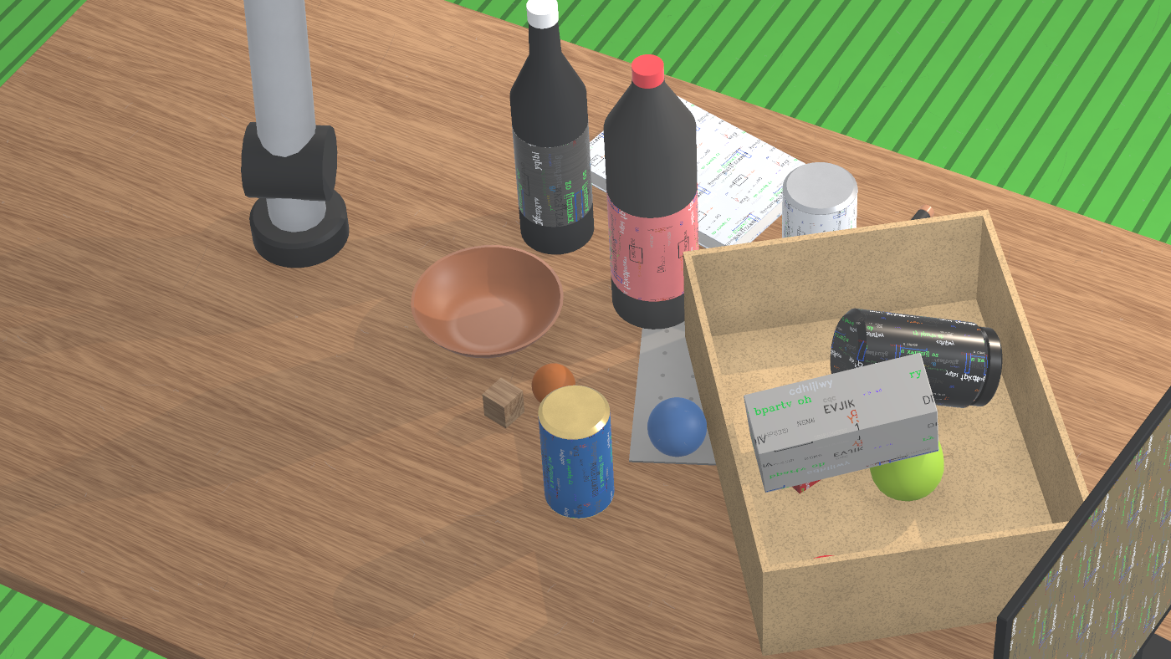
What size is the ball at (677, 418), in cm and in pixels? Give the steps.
Actual size ~ 5.5 cm
Edge pixels: (677, 397), (677, 456)
Apparent size = 456 - 397 = 59 px
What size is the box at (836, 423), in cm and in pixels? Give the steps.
Actual size ~ 16.6 cm
Edge pixels: (753, 444), (933, 400)
Apparent size = sqrt((933 - 753)**2 + (444 - 400)**2) = 185 px
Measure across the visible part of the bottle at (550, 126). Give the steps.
Actual size ~ 7.5 cm
Edge pixels: (512, 129), (588, 124)
Apparent size = sqrt((588 - 512)**2 + (129 - 124)**2) = 76 px
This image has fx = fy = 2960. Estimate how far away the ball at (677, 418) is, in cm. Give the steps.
Distance = focal length * actual size / apparent size = 2960 * 5.5 / 59 = 275.9 cm
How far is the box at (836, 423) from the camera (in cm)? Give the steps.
Distance = focal length * actual size / apparent size = 2960 * 16.6 / 185 = 265.6 cm
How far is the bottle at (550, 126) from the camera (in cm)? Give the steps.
Distance = focal length * actual size / apparent size = 2960 * 7.5 / 76 = 292.1 cm
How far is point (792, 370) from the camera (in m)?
2.892
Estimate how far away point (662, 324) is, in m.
2.937
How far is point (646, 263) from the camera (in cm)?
287.4
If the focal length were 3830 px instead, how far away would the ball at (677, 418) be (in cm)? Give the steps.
Distance = focal length * actual size / apparent size = 3830 * 5.5 / 59 = 357.0 cm
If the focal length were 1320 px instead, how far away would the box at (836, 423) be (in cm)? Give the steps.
Distance = focal length * actual size / apparent size = 1320 * 16.6 / 185 = 118.4 cm
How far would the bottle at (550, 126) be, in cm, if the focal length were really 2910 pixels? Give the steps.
Distance = focal length * actual size / apparent size = 2910 * 7.5 / 76 = 287.2 cm
